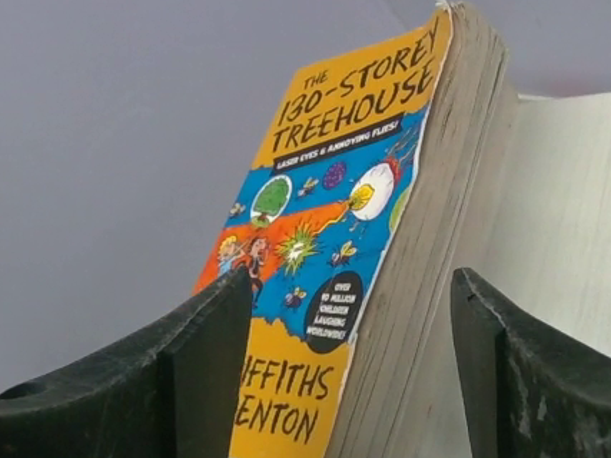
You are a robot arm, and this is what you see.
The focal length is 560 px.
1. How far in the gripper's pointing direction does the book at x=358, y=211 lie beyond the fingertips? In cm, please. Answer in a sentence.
The along-axis distance from the fingertips to the book at x=358, y=211 works out to 6 centimetres.
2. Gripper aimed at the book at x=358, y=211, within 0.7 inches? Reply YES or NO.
NO
